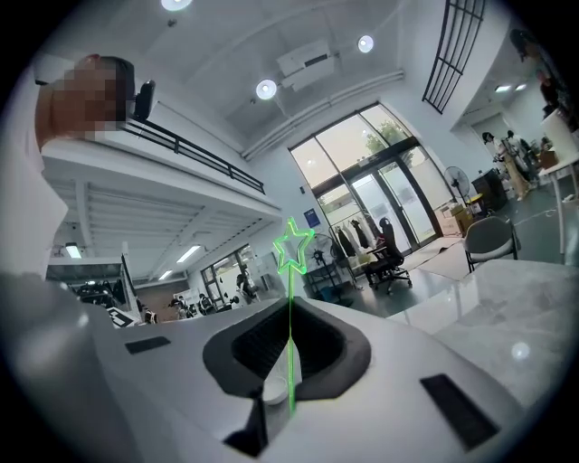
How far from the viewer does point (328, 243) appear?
3.183m

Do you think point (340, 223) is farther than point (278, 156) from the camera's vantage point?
No

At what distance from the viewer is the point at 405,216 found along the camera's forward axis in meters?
2.799

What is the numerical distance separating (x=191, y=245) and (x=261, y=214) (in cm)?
182.7

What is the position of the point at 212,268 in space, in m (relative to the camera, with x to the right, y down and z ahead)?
(-2.972, 1.453, 4.660)

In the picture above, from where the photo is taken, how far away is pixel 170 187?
1.243 meters

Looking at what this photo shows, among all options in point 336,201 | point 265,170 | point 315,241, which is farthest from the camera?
point 265,170

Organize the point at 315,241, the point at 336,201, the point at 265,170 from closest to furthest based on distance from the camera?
the point at 315,241
the point at 336,201
the point at 265,170

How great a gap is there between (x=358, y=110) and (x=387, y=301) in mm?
5214

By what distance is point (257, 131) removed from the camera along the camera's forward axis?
4.069 metres

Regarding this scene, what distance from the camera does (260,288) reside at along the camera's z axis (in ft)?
11.104

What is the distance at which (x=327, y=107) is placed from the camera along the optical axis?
3.193 meters

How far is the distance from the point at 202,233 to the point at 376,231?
4.191 metres

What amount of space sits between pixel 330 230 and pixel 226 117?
14.591 ft

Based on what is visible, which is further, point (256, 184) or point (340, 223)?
point (256, 184)

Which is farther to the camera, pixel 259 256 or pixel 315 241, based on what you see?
pixel 259 256

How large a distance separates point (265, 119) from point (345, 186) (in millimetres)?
3404

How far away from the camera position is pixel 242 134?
3965 millimetres

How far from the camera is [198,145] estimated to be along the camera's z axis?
2.399 meters

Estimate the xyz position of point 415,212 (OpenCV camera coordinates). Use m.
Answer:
(3.105, -0.418, 2.695)

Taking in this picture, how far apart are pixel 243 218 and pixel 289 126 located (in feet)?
9.889

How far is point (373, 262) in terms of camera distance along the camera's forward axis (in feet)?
7.912

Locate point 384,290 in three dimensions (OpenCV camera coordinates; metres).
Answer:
(1.582, 1.038, 1.950)
